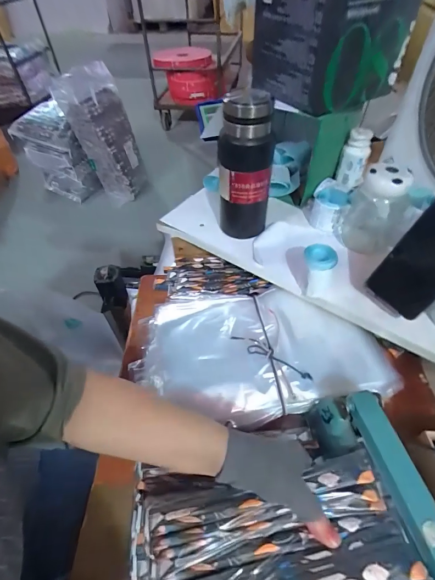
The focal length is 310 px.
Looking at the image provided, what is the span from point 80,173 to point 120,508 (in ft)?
5.521

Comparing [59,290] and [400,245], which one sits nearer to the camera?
[400,245]

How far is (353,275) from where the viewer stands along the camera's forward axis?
1.585 ft

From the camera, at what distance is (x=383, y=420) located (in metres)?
0.352

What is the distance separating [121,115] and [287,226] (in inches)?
56.51

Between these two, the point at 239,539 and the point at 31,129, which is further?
the point at 31,129

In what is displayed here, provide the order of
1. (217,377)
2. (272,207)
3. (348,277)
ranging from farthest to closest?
(272,207) > (348,277) > (217,377)

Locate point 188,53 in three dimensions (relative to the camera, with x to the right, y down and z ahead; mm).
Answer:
(-202, -1660, 2171)

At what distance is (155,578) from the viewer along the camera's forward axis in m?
0.282

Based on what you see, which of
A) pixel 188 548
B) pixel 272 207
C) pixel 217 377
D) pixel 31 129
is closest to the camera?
pixel 188 548

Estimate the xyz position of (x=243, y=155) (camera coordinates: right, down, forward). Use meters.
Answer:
(0.036, -0.190, 0.436)

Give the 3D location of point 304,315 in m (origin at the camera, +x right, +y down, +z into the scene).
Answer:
(0.148, 0.044, 0.532)

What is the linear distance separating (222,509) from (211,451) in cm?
5.5

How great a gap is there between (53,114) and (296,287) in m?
1.579

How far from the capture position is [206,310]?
51.3 cm

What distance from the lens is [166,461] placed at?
0.333 meters

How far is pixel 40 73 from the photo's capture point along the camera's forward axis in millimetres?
1871

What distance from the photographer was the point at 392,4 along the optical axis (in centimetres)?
41.3

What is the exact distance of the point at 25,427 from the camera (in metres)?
0.285

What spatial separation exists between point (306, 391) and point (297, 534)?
0.164m

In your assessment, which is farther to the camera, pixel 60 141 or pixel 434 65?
pixel 60 141

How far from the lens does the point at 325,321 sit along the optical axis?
53.1 centimetres

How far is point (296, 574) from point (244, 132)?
1.590 ft
